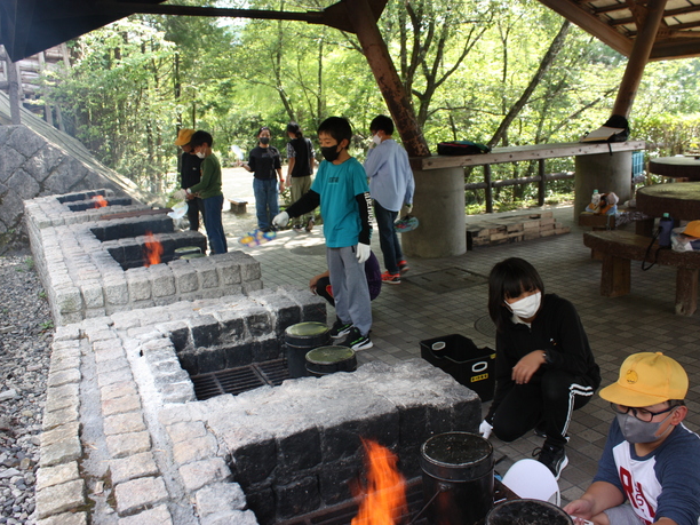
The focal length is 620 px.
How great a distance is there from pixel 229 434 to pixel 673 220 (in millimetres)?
5472

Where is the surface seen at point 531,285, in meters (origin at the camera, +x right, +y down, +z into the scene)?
(0.98, 0.12, 3.34)

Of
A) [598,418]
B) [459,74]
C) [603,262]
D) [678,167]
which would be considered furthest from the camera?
[459,74]

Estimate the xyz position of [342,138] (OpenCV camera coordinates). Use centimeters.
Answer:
(-6, -102, 513)

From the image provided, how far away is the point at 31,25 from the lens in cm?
606

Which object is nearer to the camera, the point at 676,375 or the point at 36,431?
the point at 676,375

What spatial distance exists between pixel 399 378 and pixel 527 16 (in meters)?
13.6

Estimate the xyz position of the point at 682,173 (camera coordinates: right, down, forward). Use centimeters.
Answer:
(458, -123, 853)

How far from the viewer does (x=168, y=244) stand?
6.19 meters

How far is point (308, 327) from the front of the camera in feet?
13.3

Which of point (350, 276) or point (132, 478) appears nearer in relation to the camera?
point (132, 478)

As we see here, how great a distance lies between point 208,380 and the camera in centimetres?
408

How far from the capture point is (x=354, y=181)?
516 centimetres

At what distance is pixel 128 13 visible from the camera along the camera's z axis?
21.9 ft

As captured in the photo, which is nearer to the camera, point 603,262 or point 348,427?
point 348,427

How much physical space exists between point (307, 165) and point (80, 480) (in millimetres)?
9055

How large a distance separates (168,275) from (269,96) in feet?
43.2

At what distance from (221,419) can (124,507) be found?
532 millimetres

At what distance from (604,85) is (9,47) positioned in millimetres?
13796

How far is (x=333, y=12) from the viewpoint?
28.4 ft

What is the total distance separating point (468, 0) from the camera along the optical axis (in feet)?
43.8

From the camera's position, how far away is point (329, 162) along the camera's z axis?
5.26 meters

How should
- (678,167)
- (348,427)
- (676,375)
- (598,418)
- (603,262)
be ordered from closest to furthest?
1. (676,375)
2. (348,427)
3. (598,418)
4. (603,262)
5. (678,167)
